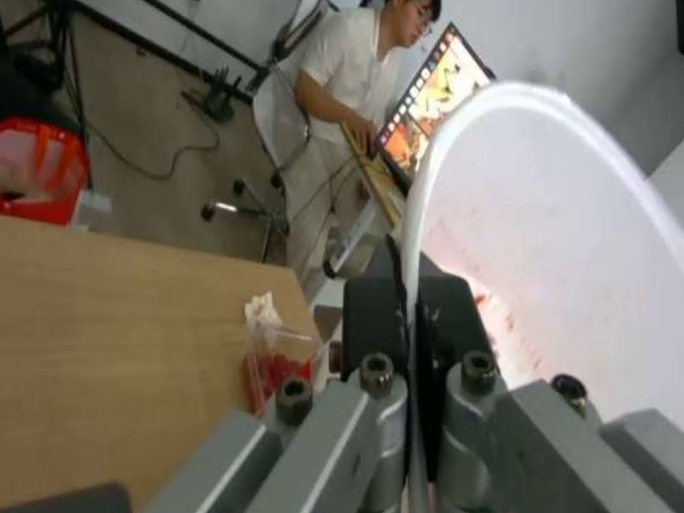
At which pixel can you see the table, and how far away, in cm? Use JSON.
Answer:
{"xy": [81, 327], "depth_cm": 50.9}

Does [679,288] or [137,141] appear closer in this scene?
[679,288]

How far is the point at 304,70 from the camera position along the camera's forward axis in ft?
6.027

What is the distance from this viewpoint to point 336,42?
1.825 metres

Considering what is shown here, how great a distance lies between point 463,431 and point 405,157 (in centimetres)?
130.1

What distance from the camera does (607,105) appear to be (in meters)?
4.435

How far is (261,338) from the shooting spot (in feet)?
2.131

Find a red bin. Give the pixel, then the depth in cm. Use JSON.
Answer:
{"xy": [27, 169], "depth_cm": 128.1}

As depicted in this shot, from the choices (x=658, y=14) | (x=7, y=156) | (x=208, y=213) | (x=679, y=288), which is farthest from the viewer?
(x=658, y=14)

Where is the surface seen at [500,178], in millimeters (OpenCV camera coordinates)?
(76, -28, 198)

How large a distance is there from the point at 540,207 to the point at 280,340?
0.491 m

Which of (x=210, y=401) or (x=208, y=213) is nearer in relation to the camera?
(x=210, y=401)

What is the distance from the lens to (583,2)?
3.531 meters

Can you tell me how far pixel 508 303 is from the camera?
230 millimetres

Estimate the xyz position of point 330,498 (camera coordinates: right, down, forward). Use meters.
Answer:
(-0.002, 0.031, 0.072)

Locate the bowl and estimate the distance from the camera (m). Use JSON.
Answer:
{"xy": [601, 284], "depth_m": 0.212}

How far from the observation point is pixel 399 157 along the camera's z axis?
1.357 m

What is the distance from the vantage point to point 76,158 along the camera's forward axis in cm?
133.3

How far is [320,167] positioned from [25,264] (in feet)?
4.510

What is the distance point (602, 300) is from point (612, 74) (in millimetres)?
5023
